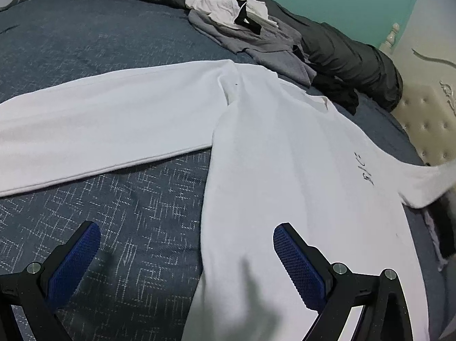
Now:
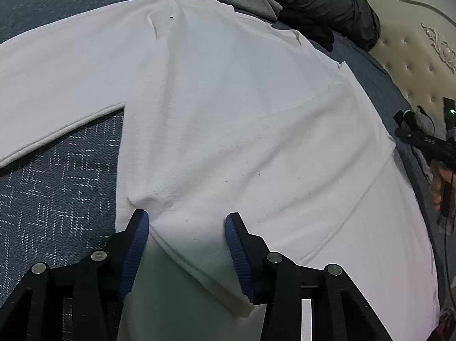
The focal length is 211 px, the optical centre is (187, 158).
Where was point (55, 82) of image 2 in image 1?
[162, 120]
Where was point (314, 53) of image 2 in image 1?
[338, 118]
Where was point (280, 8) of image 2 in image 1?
[314, 74]
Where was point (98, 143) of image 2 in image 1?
[194, 167]
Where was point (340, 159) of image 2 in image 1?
[344, 201]
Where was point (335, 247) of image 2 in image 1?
[333, 258]
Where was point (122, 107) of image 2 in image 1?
[209, 148]
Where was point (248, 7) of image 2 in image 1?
[288, 72]
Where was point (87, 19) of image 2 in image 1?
[174, 72]
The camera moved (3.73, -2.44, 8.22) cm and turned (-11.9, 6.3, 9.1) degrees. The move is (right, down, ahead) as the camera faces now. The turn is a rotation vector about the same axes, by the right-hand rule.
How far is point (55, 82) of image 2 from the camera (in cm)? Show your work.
Same point in image 1: (162, 120)
Lens distortion: too large to triangulate
Depth by eye ~ 12.8 cm
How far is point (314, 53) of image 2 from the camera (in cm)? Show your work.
Same point in image 1: (338, 118)
Lens distortion: too large to triangulate
Depth by eye ~ 33.9 cm
